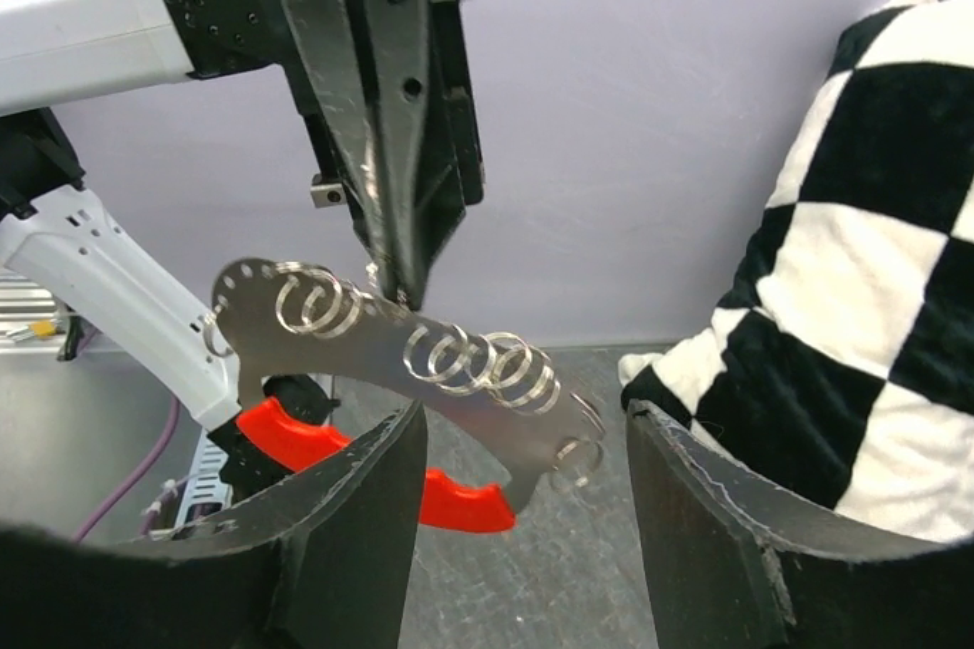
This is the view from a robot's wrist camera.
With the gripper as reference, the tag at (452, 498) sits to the left.
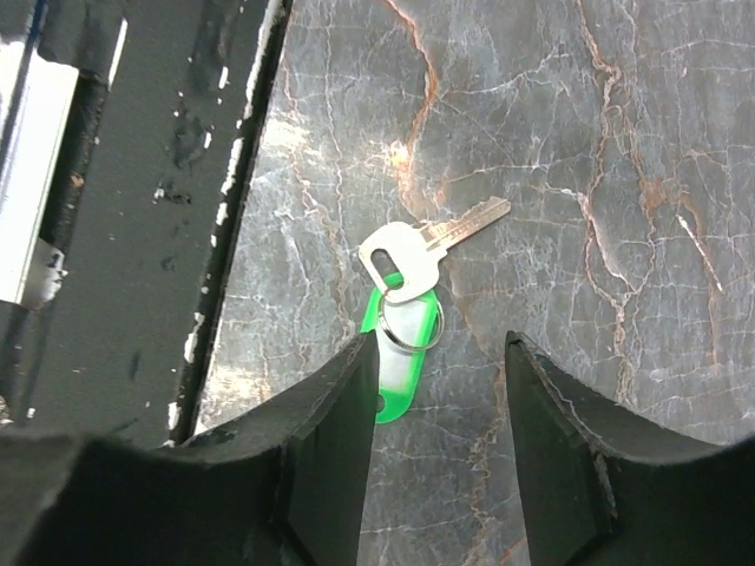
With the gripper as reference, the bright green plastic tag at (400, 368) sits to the left.
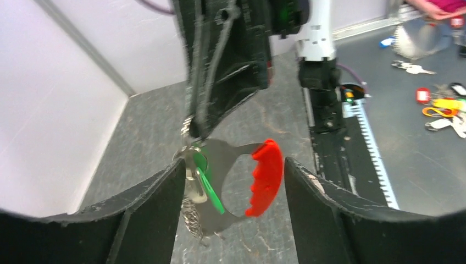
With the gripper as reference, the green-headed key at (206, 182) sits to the left.
